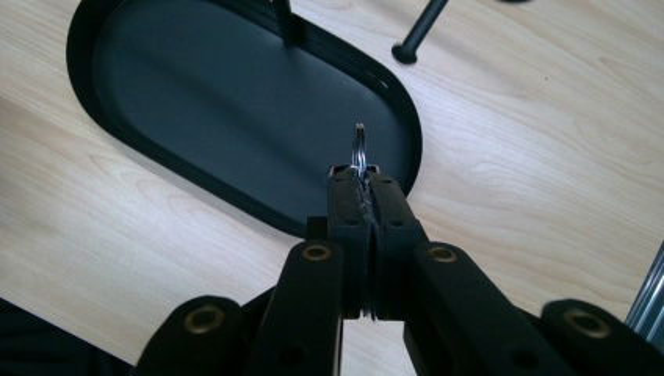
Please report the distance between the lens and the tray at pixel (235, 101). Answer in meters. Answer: 0.293 m
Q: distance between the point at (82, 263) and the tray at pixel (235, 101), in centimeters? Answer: 19.0 cm
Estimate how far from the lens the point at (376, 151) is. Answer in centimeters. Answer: 29.3 cm
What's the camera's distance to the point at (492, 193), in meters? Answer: 0.296 m
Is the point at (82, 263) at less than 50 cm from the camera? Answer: Yes
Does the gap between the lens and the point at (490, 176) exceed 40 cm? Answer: No
